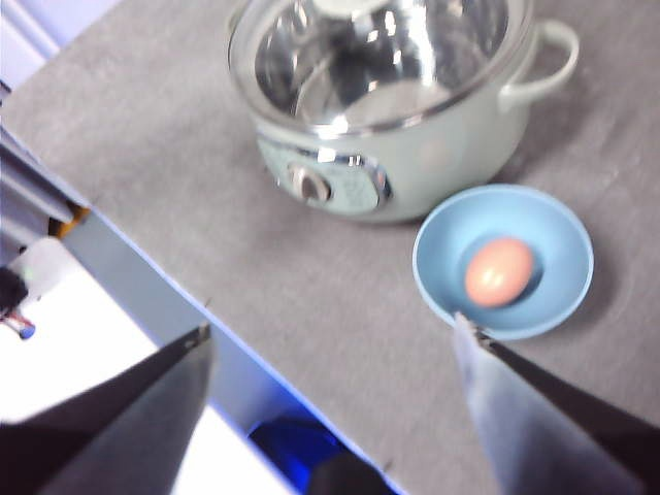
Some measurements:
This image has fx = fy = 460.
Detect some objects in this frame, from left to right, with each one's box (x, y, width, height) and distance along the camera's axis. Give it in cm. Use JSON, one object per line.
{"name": "blue bowl", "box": [414, 185, 180, 155], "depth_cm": 38.0}
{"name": "brown egg", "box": [465, 237, 68, 70], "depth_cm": 34.4}

